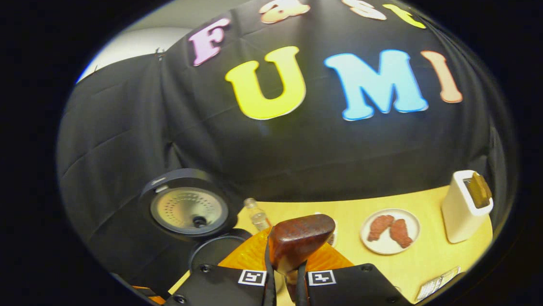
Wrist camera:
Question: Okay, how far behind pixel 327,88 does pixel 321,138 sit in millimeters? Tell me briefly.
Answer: Pixel 321,138 is 78 millimetres farther back.

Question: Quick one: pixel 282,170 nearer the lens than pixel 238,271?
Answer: No

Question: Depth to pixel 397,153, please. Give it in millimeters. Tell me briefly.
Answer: Maybe 456 millimetres.

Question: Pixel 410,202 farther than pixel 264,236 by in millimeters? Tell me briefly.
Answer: 260 millimetres.

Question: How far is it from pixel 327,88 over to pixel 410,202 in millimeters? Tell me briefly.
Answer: Straight line: 581 millimetres.

